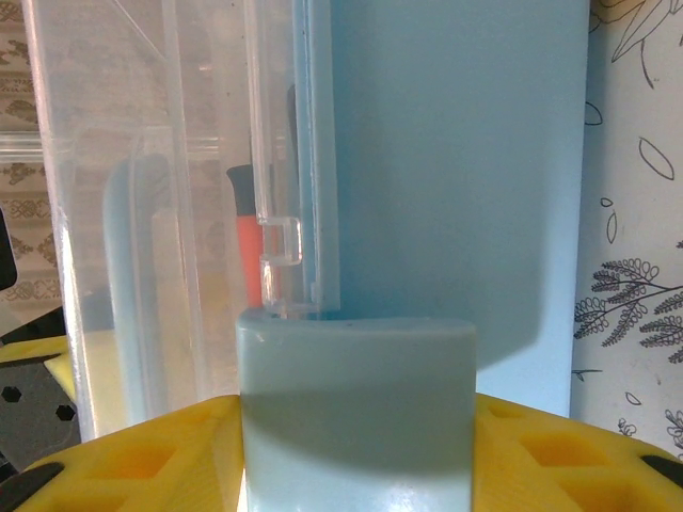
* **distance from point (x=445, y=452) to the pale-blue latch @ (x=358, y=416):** 18 mm.
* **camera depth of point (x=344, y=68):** 84 mm.
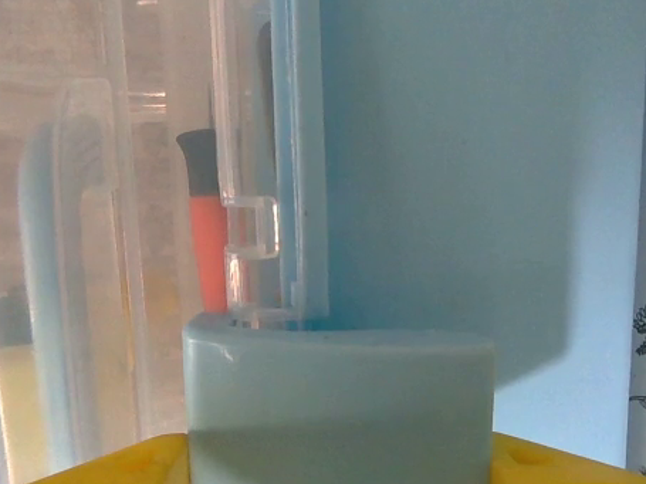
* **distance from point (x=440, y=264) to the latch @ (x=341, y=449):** 36 mm.
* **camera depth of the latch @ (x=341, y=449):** 77 mm.
